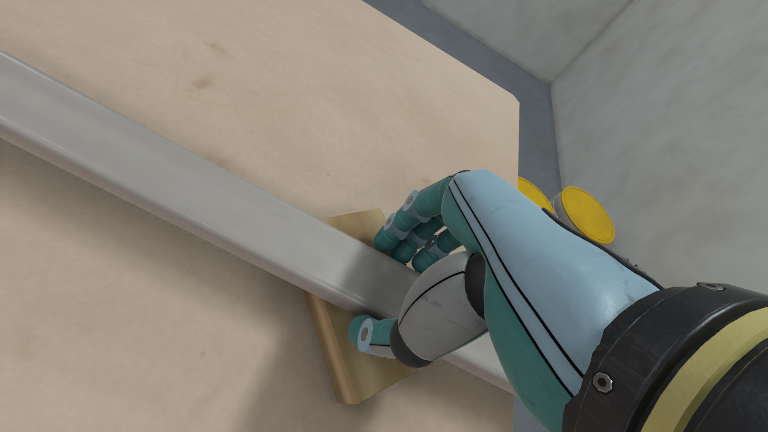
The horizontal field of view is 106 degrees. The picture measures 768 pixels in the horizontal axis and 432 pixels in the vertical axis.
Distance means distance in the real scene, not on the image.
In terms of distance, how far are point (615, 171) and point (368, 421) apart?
2.032m

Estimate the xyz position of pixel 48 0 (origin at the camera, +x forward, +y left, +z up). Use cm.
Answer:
(27.3, 31.6, 20.3)

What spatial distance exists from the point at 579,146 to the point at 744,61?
2.713 ft

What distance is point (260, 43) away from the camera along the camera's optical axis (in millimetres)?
357

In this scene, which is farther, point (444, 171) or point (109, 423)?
point (444, 171)

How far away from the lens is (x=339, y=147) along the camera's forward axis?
32.0cm

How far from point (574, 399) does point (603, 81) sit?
112.58 inches

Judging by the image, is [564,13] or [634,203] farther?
[564,13]

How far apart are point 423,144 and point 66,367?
362 mm

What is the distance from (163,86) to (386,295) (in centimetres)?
28.6

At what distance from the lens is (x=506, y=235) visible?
0.091 meters

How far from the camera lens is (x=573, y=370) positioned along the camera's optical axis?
0.061 m

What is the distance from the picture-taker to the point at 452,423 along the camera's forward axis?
221mm

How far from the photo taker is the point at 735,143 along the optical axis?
3.864 ft

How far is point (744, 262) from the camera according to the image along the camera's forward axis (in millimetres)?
983

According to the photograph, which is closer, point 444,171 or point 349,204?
point 349,204

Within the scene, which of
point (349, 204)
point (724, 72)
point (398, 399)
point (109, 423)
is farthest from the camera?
point (724, 72)

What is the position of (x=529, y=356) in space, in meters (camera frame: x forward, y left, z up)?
(0.068, -0.034, -0.033)

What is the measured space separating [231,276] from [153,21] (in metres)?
0.301

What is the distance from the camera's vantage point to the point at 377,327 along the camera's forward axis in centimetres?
14.2

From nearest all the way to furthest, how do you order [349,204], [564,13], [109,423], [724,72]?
[109,423], [349,204], [724,72], [564,13]

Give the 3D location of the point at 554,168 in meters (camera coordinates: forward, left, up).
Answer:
(2.136, -1.257, 0.350)

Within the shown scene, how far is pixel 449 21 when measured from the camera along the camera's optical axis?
2.799m
